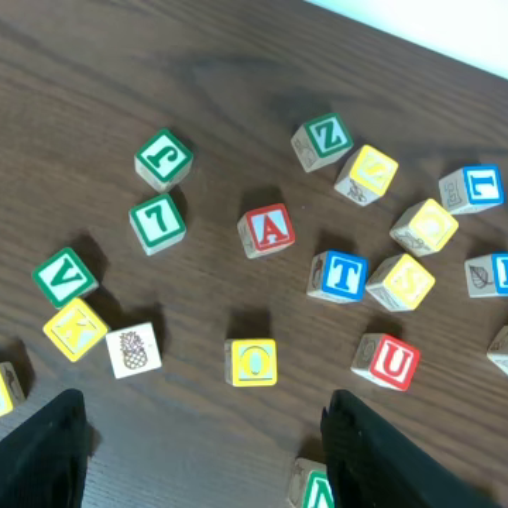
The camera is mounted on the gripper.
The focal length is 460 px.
> From what you can see, is the yellow-faced cube located at 75,330 too wide to fit between fingers opened to 60 mm?
no
> To get to the yellow cube located at 370,168, must the yellow-faced cube located at 75,330 move right or left in the picture?
right
> State whether the yellow cube located at 370,168 lies to the right or left of the pineapple-picture cube located at 134,353 as seen in the image.
right
> Image-space vertical direction needed to move the yellow cube located at 370,168 onto the pineapple-picture cube located at 134,353: up or down?
down
> To get the yellow cube located at 370,168 onto the yellow-faced cube located at 75,330, is the required image direction down or up?
down
> Is the width of the pineapple-picture cube located at 134,353 over 16 mm?
yes
> Does the yellow cube located at 370,168 measure more than 60 mm in width?
no
